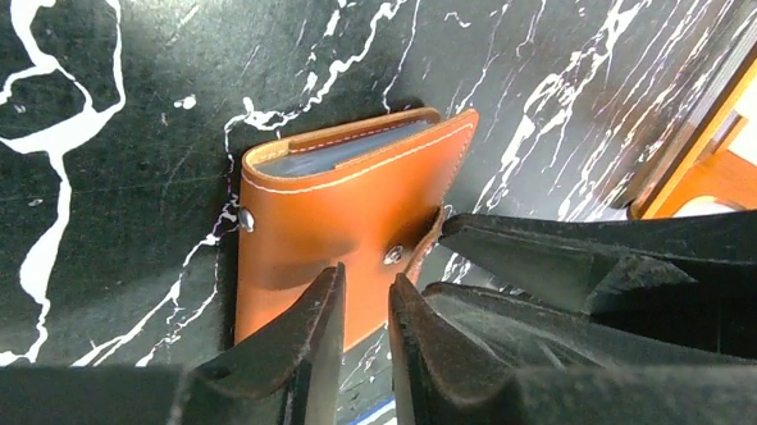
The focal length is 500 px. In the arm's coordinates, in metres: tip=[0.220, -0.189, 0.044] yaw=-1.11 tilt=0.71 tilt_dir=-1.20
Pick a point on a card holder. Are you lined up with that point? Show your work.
Card holder: pixel (350, 193)
Spot straight below the gripper: (346, 258)
Gap right in the image ≈ 0.003 m
Gap up in the image ≈ 0.029 m
Image right, in the arm's axes = (cos(yaw), sin(yaw)) = (cos(-1.11), sin(-1.11)) = (0.445, -0.896)
Image up, in the arm's axes = (-sin(yaw), cos(yaw)) = (0.896, 0.445)
Move = gap right * image right + gap up * image up = 0.003 * (0.445, -0.896) + 0.029 * (0.896, 0.445) = (0.027, 0.010) m
Goal = tip + move = (0.220, -0.189) + (0.027, 0.010) = (0.247, -0.179) m
Distance to move = sqrt(0.027^2 + 0.010^2) = 0.029 m
Lined up (within 0.02 m)? 0.029 >= 0.02, so no
